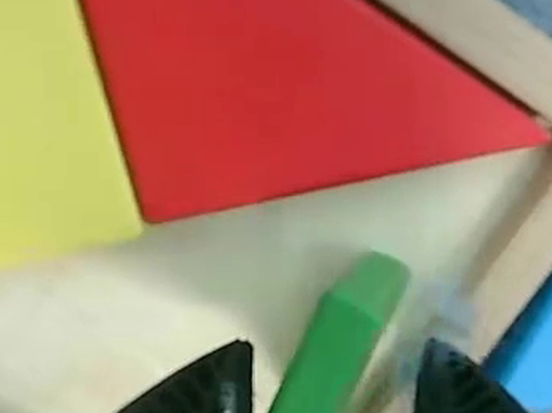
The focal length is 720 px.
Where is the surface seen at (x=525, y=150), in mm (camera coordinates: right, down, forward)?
(44, -10, 125)

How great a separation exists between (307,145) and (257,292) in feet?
0.097

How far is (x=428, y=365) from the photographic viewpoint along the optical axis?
12.0cm

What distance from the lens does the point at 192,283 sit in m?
0.129

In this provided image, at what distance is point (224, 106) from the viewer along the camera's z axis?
0.117 meters

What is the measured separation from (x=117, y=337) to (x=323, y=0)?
0.070 metres

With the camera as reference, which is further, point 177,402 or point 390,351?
point 390,351

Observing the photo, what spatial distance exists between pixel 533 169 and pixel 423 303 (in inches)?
1.21

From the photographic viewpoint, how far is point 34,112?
0.117 metres

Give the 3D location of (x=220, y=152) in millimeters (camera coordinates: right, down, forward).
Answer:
(-9, -9, 119)

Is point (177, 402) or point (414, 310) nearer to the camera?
point (177, 402)

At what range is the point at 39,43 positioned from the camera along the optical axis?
115 millimetres

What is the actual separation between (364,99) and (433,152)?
1.5 cm

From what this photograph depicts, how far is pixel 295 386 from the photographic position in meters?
0.115

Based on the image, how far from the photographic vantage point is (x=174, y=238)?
0.128 metres

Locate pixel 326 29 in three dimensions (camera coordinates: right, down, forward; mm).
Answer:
(8, -28, 115)

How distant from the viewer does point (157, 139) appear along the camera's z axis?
0.118 m

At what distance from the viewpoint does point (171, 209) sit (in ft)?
0.397

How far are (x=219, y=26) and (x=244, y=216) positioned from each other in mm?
33

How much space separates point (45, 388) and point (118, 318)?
0.020 meters
